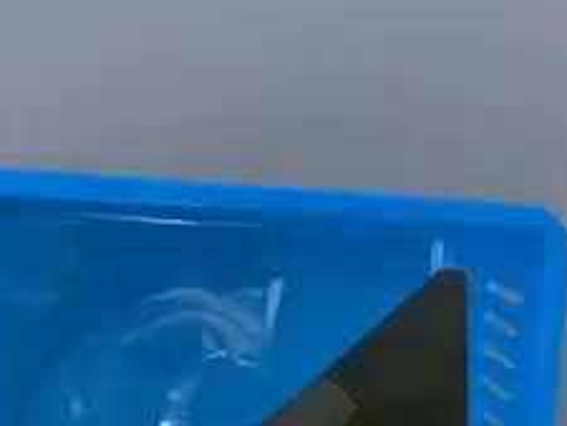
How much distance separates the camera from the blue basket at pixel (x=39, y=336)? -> It's 21.0 cm away.
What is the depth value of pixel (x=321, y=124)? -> Somewhere near 20.7 cm.
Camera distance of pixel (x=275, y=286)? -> Roughly 20.9 cm from the viewpoint.
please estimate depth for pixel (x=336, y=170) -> Around 20.9 cm.
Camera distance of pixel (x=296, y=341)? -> The depth is 21.1 cm.
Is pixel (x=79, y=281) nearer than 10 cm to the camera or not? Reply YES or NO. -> NO
